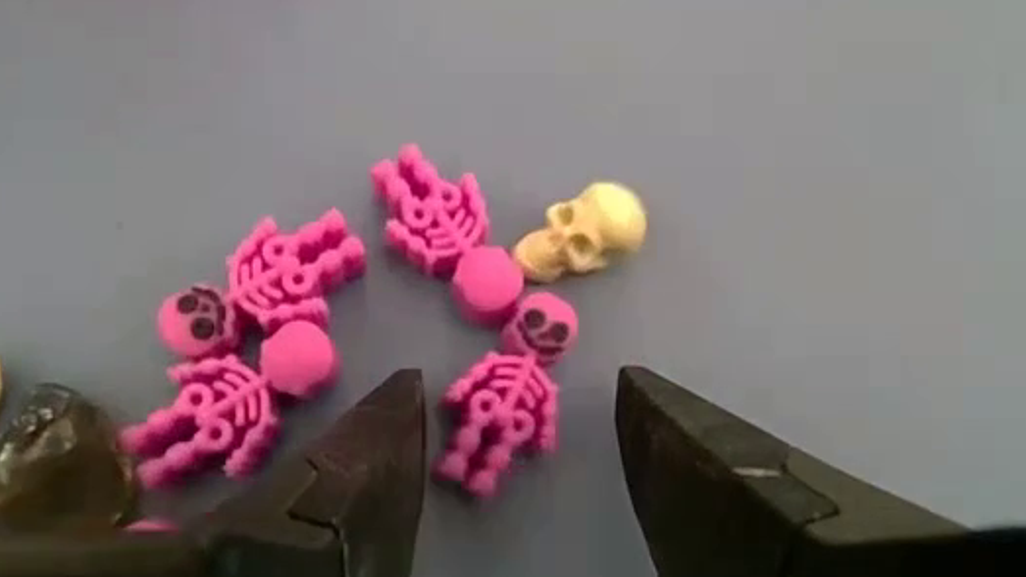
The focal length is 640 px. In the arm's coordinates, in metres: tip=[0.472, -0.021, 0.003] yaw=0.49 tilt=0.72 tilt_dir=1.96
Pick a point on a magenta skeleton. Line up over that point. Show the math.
Magenta skeleton: pixel (501, 409)
Spot straight below the gripper: (518, 405)
Offset right in the picture ≈ -0.005 m
Offset up in the picture ≈ -0.002 m
Picture right, in the arm's axes = (cos(yaw), sin(yaw)) = (cos(0.49), sin(0.49)) = (0.882, 0.471)
Picture up, in the arm's axes = (-sin(yaw), cos(yaw)) = (-0.471, 0.882)
Move = offset right × picture right + offset up × picture up = -0.005 × (0.882, 0.471) + (-0.002) × (-0.471, 0.882) = (-0.003, -0.004) m
Target = tip + move = (0.472, -0.021) + (-0.003, -0.004) = (0.469, -0.025) m
Distance to move = √((-0.003)² + (-0.004)²) = 0.005 m
Already lined up (within 0.02 m)? 0.005 < 0.02, so yes
